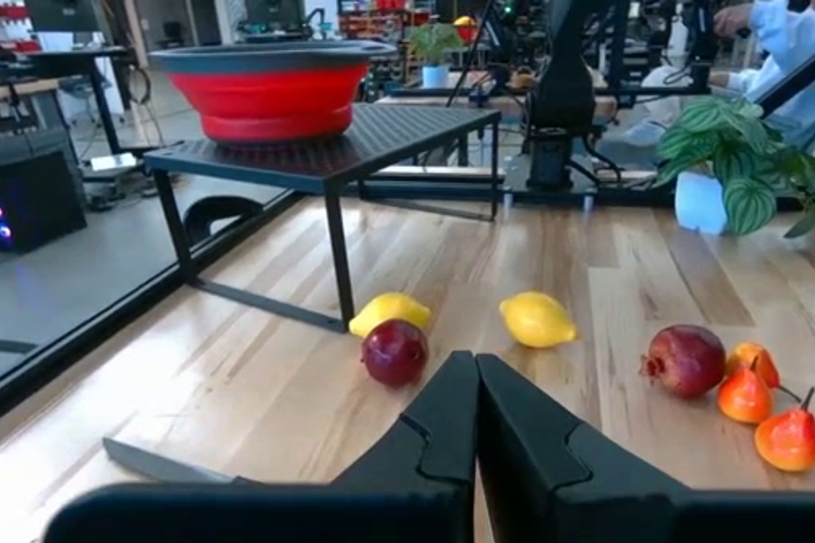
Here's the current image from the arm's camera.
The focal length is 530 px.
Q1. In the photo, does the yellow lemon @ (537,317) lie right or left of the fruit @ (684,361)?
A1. left

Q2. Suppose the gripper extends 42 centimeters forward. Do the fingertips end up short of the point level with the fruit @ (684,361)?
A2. no

